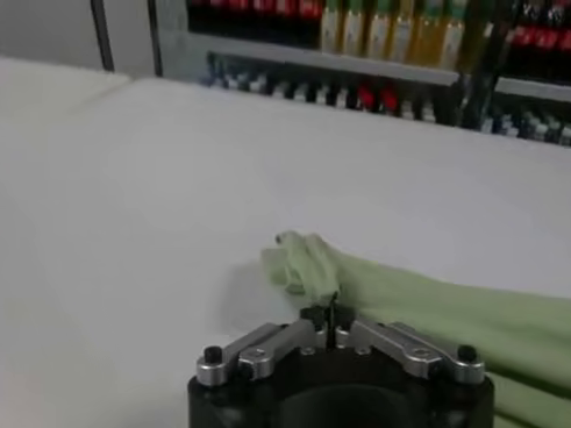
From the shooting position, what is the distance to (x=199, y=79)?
4.457 ft

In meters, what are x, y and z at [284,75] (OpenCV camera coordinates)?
(-0.003, -0.519, 1.436)

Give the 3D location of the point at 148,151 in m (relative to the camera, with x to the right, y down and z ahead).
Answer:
(-0.146, -0.066, 0.415)

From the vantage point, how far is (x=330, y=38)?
1153 mm

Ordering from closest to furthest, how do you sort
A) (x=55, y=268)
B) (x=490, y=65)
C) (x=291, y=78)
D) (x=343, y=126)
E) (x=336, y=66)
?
(x=55, y=268), (x=343, y=126), (x=490, y=65), (x=336, y=66), (x=291, y=78)

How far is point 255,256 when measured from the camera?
295mm

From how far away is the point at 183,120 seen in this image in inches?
19.22

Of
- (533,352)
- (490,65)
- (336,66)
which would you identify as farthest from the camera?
(336,66)

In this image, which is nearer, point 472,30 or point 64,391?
point 64,391

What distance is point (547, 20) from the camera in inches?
40.35

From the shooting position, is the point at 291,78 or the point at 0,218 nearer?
the point at 0,218

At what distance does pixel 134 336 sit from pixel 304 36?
114.1 centimetres

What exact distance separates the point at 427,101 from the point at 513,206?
3.473 ft

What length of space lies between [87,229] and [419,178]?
323 millimetres

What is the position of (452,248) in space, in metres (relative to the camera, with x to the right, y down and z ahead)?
(0.144, 0.029, 0.319)

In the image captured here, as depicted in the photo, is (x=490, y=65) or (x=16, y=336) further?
(x=490, y=65)

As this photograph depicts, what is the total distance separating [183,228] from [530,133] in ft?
4.21

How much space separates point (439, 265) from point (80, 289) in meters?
0.26

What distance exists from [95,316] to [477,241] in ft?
0.99

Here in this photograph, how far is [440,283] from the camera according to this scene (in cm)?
27.4

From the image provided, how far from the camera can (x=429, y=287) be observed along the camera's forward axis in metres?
0.27

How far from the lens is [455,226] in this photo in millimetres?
345

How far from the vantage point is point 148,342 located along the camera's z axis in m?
0.23
